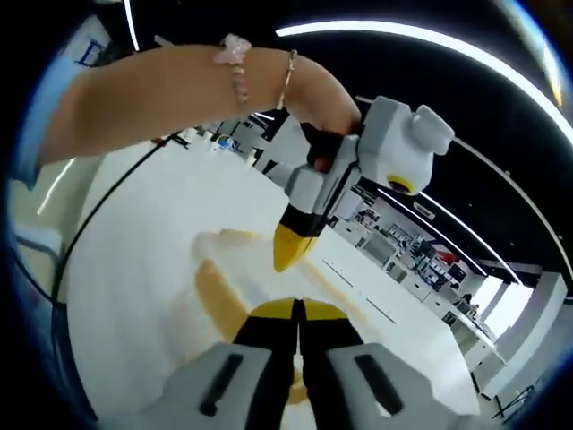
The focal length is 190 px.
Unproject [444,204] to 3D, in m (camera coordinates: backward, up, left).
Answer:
(-3.508, 0.299, -3.491)

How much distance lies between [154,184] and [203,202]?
123 mm

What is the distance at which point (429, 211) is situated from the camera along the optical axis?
12.926 feet

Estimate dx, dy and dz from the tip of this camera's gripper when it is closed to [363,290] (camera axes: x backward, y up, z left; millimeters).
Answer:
(-371, -159, -180)

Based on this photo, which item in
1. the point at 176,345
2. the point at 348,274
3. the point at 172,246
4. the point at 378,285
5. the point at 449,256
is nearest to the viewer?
the point at 176,345

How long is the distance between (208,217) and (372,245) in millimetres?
2214

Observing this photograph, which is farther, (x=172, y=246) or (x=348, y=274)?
(x=348, y=274)

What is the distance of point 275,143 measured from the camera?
11.295 feet

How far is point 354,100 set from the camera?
280.7 centimetres

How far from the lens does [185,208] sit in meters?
0.310

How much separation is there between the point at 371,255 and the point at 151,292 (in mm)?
2374

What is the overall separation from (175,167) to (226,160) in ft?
2.175

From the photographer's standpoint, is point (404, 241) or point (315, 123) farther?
point (404, 241)

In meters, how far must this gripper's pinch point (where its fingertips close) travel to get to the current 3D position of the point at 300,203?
0.067

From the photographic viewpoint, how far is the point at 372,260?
86.28 inches

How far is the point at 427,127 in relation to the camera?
99 mm

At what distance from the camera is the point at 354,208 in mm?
2550

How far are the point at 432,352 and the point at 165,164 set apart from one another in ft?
3.039

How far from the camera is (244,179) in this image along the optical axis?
0.904m

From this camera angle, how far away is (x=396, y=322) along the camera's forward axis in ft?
1.314

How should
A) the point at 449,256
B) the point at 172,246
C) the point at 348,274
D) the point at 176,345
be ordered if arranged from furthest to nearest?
the point at 449,256, the point at 348,274, the point at 172,246, the point at 176,345

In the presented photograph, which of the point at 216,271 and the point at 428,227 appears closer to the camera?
the point at 216,271

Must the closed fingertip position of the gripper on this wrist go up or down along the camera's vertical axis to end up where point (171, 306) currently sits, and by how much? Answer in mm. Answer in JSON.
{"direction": "down", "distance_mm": 30}

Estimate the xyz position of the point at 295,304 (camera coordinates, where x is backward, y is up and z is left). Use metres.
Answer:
(-0.103, -0.051, 0.002)

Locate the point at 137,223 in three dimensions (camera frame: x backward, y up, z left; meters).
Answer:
(-0.185, -0.008, 0.216)

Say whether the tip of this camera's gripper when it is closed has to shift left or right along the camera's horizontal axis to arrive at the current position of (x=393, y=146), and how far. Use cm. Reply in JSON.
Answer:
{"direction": "right", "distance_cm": 5.5}

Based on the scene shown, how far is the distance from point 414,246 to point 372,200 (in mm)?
1649
